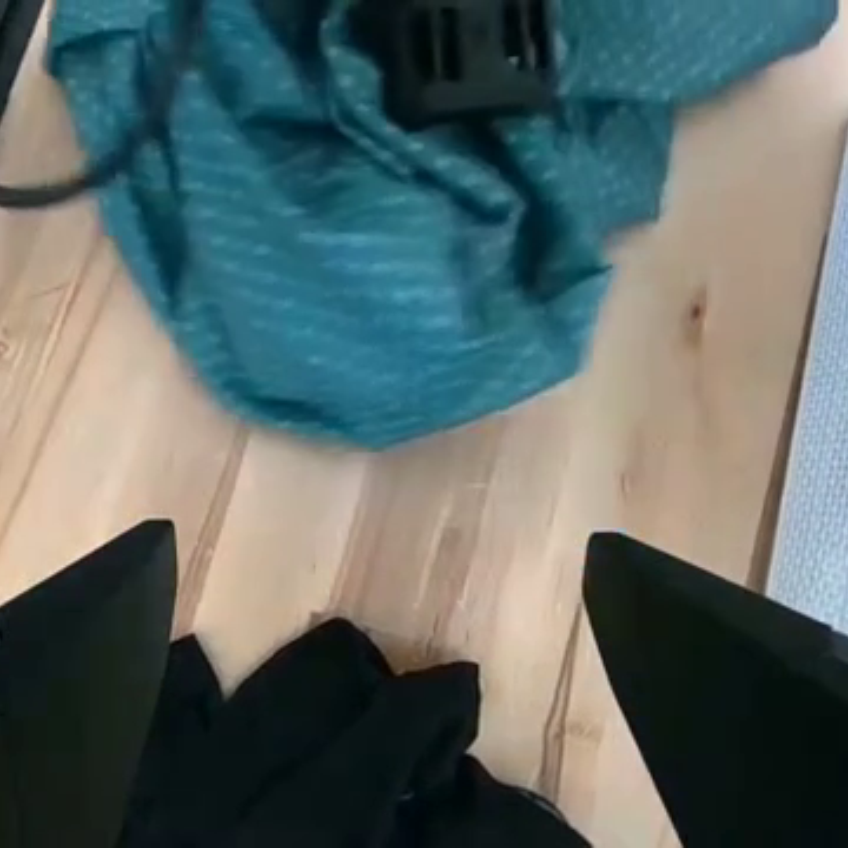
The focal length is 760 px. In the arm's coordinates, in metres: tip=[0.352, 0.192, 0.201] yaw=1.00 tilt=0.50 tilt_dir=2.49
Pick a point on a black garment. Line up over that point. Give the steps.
Black garment: pixel (335, 721)
Spot straight below the gripper: (317, 543)
Offset right in the image ≈ 0.007 m
Offset up in the image ≈ -0.068 m
Image right, in the arm's axes = (cos(yaw), sin(yaw)) = (cos(1.00), sin(1.00)) = (0.540, 0.841)
Image up, in the arm's axes = (-sin(yaw), cos(yaw)) = (-0.841, 0.540)
Move = offset right × image right + offset up × image up = 0.007 × (0.540, 0.841) + (-0.068) × (-0.841, 0.540) = (0.061, -0.031) m
Goal = tip + move = (0.352, 0.192) + (0.061, -0.031) = (0.413, 0.161) m
Distance to move = √(0.061² + (-0.031)²) = 0.068 m
Already lined up (within 0.02 m)? 0.068 ≥ 0.02, so no
